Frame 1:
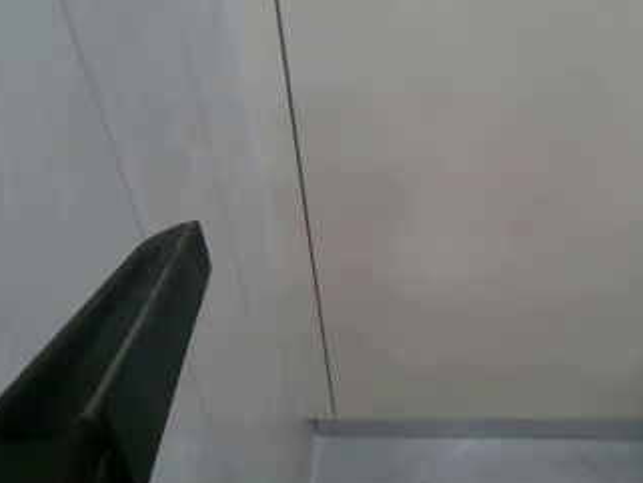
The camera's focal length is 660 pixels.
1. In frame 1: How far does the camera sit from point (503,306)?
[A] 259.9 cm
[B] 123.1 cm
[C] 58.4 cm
C
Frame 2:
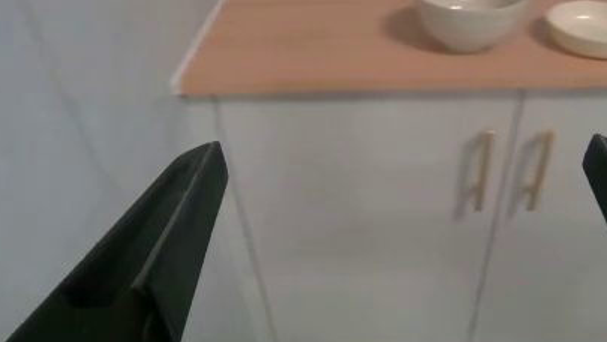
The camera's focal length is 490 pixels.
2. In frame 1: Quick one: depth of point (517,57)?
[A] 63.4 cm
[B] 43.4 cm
B
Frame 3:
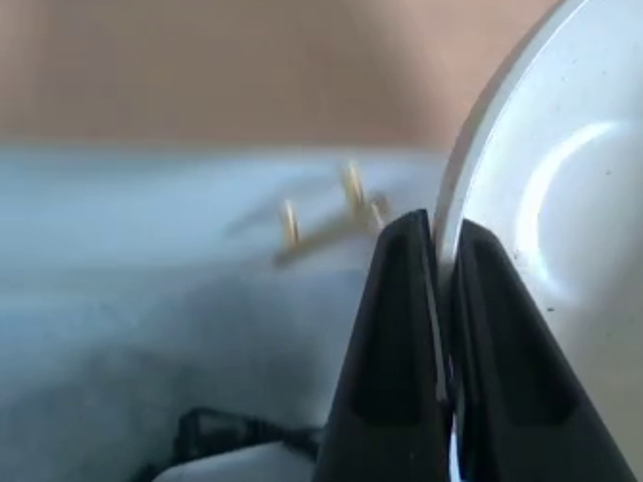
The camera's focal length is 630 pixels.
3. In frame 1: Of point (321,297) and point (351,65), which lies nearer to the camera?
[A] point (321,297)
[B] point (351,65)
B
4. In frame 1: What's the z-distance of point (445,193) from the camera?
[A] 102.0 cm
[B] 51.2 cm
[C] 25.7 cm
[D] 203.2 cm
B
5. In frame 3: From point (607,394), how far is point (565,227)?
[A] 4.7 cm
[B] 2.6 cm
A
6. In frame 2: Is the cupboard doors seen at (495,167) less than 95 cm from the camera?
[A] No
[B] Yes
B
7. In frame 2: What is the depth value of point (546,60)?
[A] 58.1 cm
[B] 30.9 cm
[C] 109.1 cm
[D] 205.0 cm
A
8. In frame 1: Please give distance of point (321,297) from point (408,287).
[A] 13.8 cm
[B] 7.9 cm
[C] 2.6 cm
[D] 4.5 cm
B
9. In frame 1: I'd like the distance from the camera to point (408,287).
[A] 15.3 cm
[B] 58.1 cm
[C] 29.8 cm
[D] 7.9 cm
B
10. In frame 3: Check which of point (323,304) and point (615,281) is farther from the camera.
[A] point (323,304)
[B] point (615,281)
A
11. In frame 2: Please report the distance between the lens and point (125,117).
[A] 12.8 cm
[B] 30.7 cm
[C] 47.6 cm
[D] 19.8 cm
C
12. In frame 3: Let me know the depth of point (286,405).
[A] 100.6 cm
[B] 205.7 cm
A
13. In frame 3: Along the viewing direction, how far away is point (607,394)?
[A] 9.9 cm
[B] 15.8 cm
B
